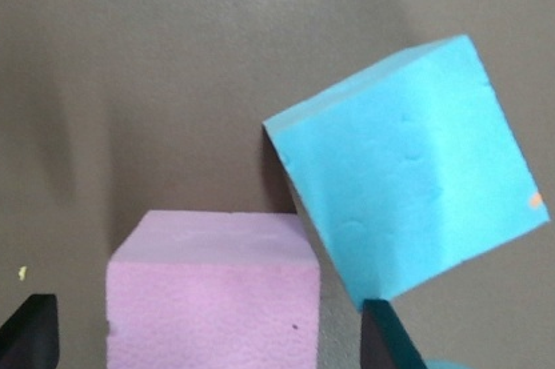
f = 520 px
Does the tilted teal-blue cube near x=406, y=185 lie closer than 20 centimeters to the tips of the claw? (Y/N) Y.
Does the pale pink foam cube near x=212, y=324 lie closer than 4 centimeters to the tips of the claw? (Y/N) Y.
